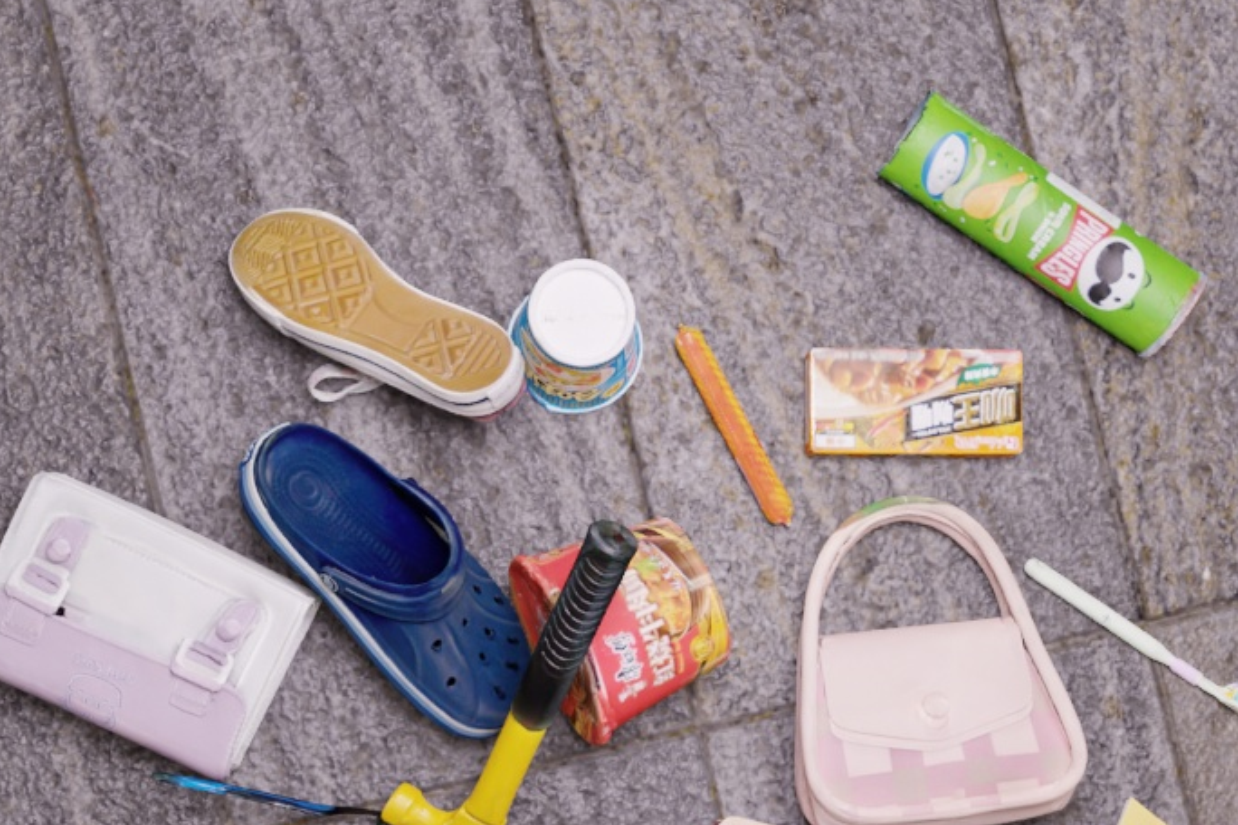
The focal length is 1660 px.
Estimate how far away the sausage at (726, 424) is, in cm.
117.4
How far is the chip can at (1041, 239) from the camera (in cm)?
117.2
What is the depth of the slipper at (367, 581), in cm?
108.8
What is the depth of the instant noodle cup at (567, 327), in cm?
112.5
